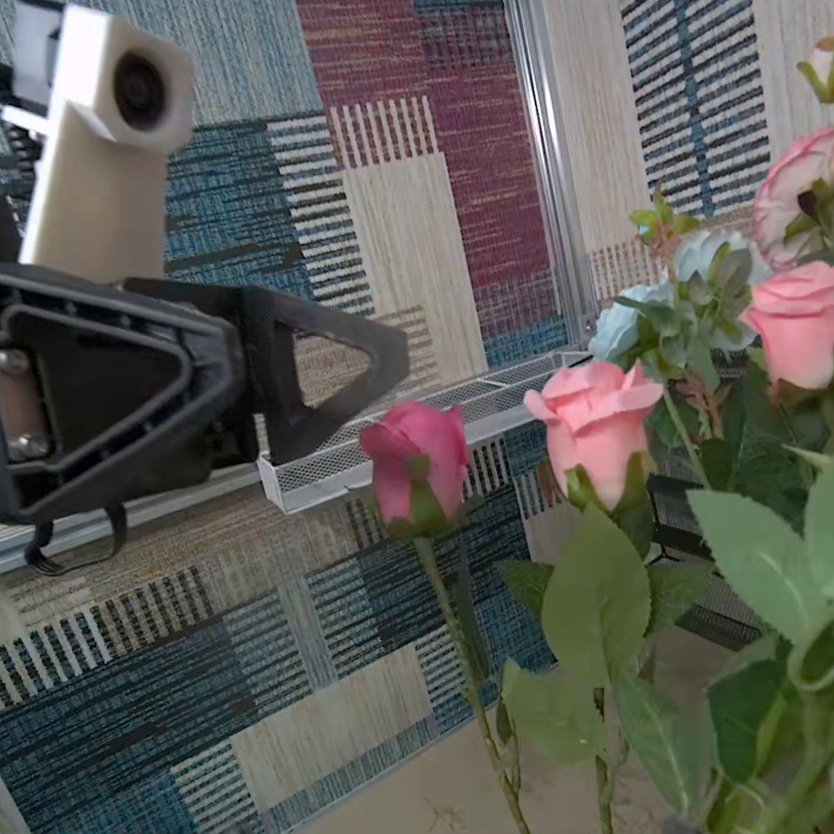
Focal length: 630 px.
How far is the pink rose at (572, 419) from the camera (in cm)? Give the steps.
Actual size ≈ 5.2 cm
Opposite edges: (524, 401), (646, 447)
Size in the image = sqrt((646 - 524)^2 + (447 - 401)^2) = 130 px
Distance = focal length * actual size / size in the image = 630 * 5.2 / 130 = 25.2 cm
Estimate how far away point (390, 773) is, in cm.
79.4
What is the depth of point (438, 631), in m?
0.885
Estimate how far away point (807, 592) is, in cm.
16.5
